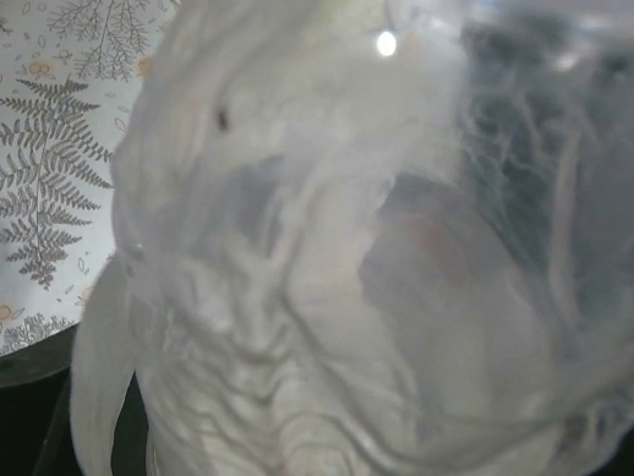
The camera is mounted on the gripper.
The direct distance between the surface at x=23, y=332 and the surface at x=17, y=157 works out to 4.8 inches.
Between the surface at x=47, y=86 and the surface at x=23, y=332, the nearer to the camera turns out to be the surface at x=23, y=332.
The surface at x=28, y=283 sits 12.0 inches from the camera.
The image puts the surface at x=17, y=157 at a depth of 12.7 inches.
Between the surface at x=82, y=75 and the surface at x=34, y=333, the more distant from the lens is the surface at x=82, y=75.
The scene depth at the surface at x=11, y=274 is 11.9 inches.
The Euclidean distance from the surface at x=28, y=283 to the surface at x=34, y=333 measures 1.3 inches.
